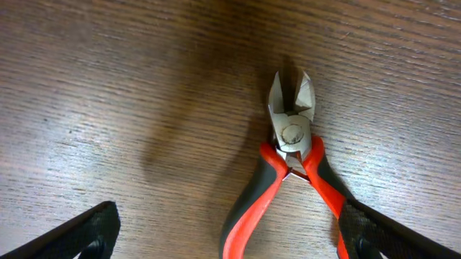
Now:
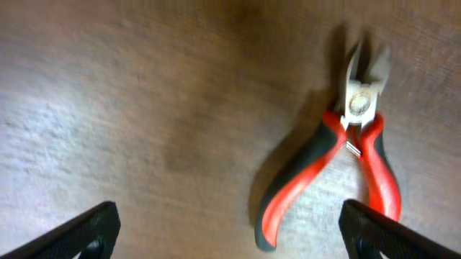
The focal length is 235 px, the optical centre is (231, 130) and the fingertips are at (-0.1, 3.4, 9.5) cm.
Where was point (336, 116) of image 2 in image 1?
[270, 149]
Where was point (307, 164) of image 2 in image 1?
[256, 197]
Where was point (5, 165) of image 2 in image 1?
out of view
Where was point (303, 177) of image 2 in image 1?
[257, 208]
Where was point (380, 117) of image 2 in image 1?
[318, 141]
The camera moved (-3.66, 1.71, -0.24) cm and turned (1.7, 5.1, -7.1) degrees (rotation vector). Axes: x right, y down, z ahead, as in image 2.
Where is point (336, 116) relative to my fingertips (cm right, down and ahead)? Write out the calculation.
In image 1: (270, 149)
Lens distortion: small
Corrected for the turn = (270, 149) rotated by (-1.7, -5.1, 7.1) degrees = (246, 159)
Shift in x = 246 - 336 = -90 px
Pixels from centre = 246 - 231 = 15 px
Depth = (focal length · move right - pixels from centre · move ahead) / shift = (235 · (-3.66) - 15 · (-0.24)) / (-90) = (-860.1 - (-3.6)) / (-90) = -856.5 / (-90) = 9.5 cm
Right of the camera = (x - centre x) · depth / focal length = (336 - 231) · 9.5 / 235 = 4.2 cm
Down from the camera = (y - centre y) · depth / focal length = (116 - 130) · 9.5 / 235 = -0.6 cm
Offset = (right, down, depth) - fingertips = (4.2, -0.6, 9.5) - (-0.1, 3.4, 9.5) = (4.3, -4.0, 0.0) cm
Between the fingers? no
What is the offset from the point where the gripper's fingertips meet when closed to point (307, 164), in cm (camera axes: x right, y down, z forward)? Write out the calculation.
In image 1: (256, 197)
Lens distortion: small
Corrected for the turn = (256, 197) rotated by (-1.7, -5.1, 7.1) degrees = (226, 206)
Shift in x = 226 - 307 = -81 px
Pixels from centre = 226 - 231 = -5 px
Depth = (focal length · move right - pixels from centre · move ahead) / shift = (235 · (-3.66) - (-5) · (-0.24)) / (-81) = (-860.1 - 1.2) / (-81) = -861.3 / (-81) = 10.6 cm
Right of the camera = (x - centre x) · depth / focal length = (307 - 231) · 10.6 / 235 = 3.4 cm
Down from the camera = (y - centre y) · depth / focal length = (164 - 130) · 10.6 / 235 = 1.5 cm
Offset = (right, down, depth) - fingertips = (3.4, 1.5, 10.6) - (-0.1, 3.4, 9.5) = (3.5, -1.9, 1.1) cm
Between the fingers? no
